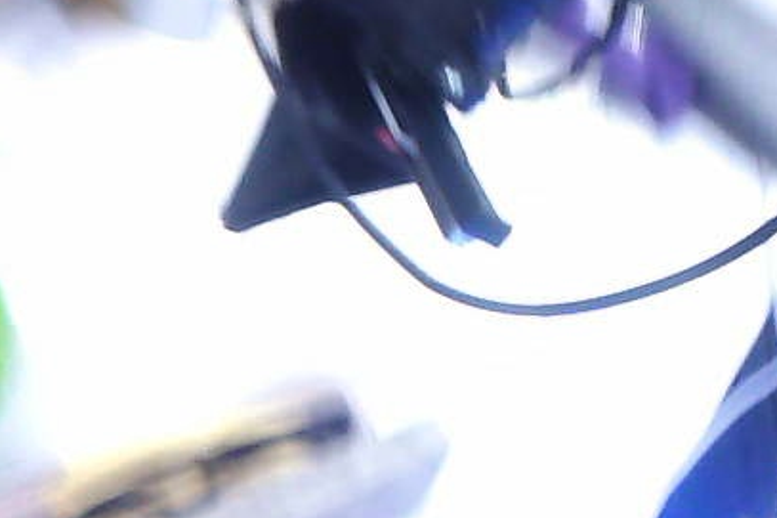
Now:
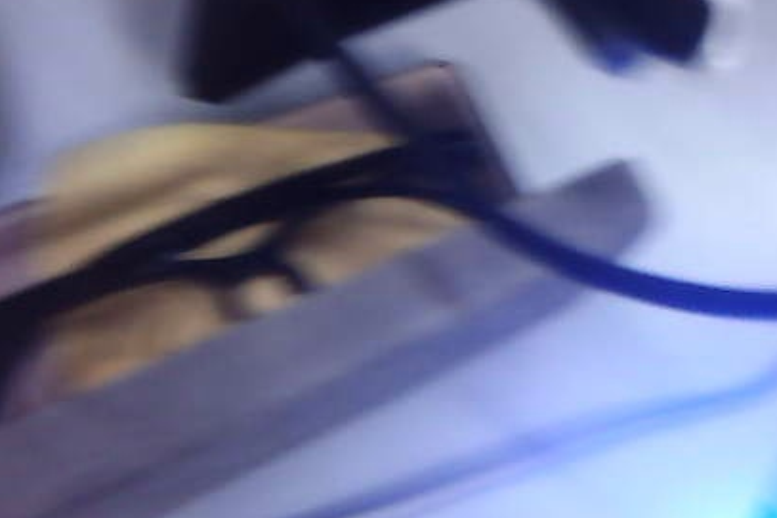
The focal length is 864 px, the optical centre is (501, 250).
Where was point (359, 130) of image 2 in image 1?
[274, 412]
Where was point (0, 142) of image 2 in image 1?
[35, 432]
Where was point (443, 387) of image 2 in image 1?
out of view
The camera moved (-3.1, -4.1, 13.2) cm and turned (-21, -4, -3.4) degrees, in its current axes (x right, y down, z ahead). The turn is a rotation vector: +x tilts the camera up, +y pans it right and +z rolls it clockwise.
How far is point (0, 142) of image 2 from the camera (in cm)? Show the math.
Match in image 1: (35, 432)
Lens distortion: small
With the camera's turn undone = (35, 432) rotated by (21, 4, 3.4) degrees = (112, 86)
Shift in x = 112 - 0 = 112 px
Pixels from centre = 112 - 501 = -389 px
Depth = (focal length · move right - pixels from centre · move ahead) / shift = (864 · (-3.1) - (-389) · 13.2) / 112 = (-2678.4 - (-5134.8)) / 112 = 2456.4 / 112 = 21.9 cm
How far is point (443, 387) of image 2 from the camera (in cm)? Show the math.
Match in image 1: out of view, so can't triangulate
Depth ≈ 24.9 cm
